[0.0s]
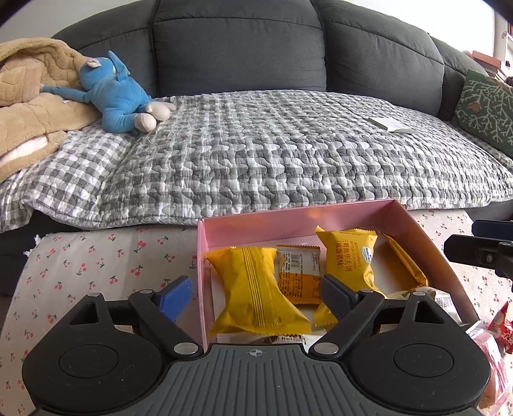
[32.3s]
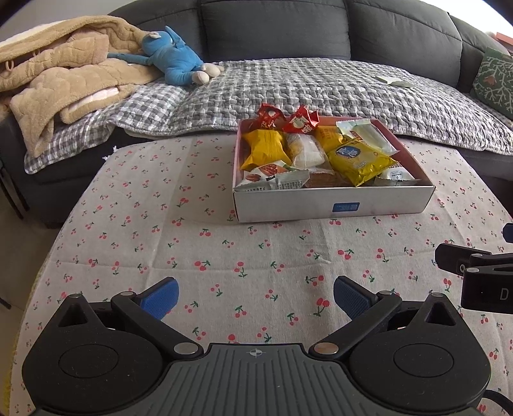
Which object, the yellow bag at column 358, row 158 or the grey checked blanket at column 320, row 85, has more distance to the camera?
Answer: The more distant is the grey checked blanket.
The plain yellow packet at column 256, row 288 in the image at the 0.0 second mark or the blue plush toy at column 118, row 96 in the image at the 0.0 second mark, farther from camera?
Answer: The more distant is the blue plush toy.
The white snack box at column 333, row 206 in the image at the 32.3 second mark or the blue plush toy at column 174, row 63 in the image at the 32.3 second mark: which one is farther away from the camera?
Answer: The blue plush toy is further.
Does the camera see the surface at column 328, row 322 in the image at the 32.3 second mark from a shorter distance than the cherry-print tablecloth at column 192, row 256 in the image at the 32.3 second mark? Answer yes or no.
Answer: yes
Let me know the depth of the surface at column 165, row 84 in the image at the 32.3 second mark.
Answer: Roughly 61.6 centimeters from the viewpoint.
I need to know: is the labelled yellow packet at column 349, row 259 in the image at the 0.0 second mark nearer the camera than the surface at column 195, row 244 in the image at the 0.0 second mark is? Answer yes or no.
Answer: yes
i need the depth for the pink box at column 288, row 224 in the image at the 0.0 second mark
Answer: I'd say 27.2 centimeters.
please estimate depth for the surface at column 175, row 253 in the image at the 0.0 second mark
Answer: Roughly 27.3 centimeters.
